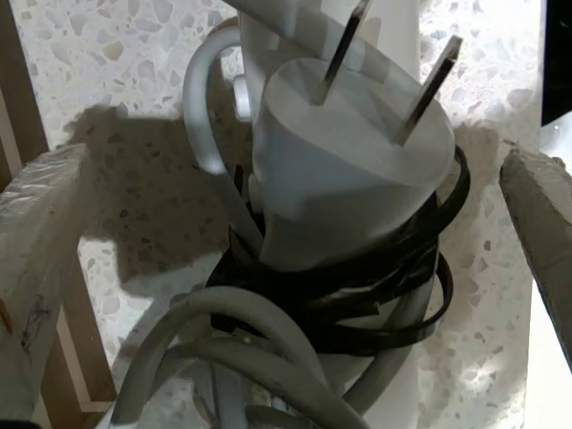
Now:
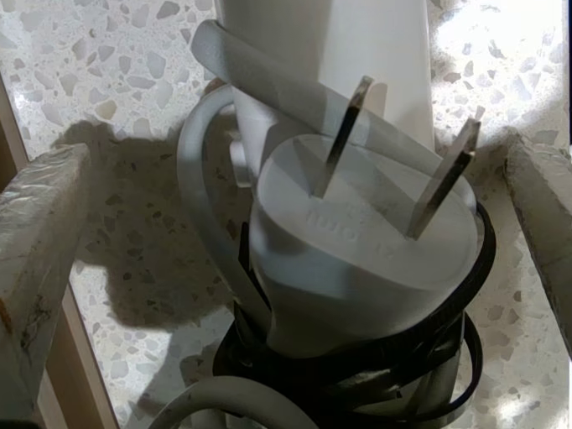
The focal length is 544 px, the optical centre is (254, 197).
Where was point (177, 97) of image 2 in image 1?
[181, 42]
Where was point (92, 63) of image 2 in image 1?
[102, 4]
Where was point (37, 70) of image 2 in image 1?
[48, 9]
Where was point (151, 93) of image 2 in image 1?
[157, 36]
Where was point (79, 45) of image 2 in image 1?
out of view
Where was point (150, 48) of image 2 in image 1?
out of view
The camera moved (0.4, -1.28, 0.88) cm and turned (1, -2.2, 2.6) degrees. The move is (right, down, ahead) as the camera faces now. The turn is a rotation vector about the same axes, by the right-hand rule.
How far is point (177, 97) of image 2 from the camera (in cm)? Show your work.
Same point in image 1: (181, 42)
Lens distortion: small
With the camera's turn undone = (181, 42) rotated by (-1, 2.2, -2.6) degrees = (196, 56)
Parallax in y = 56 - 97 = -41 px
Pixels from centre = 56 - 197 = -141 px
Depth = (focal length * move down - pixels from centre * move ahead) / parallax = (544 * (-1.28) - (-141) * 0.88) / (-41) = (-696.32 - (-124.08)) / (-41) = -572.24 / (-41) = 14.0 cm
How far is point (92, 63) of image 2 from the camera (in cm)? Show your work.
Same point in image 1: (102, 4)
Lens distortion: small
With the camera's turn undone = (102, 4) rotated by (-1, 2.2, -2.6) degrees = (117, 23)
Parallax in y = 23 - 63 = -40 px
Pixels from centre = 23 - 197 = -174 px
Depth = (focal length * move down - pixels from centre * move ahead) / parallax = (544 * (-1.28) - (-174) * 0.88) / (-40) = (-696.32 - (-153.12)) / (-40) = -543.2 / (-40) = 13.6 cm
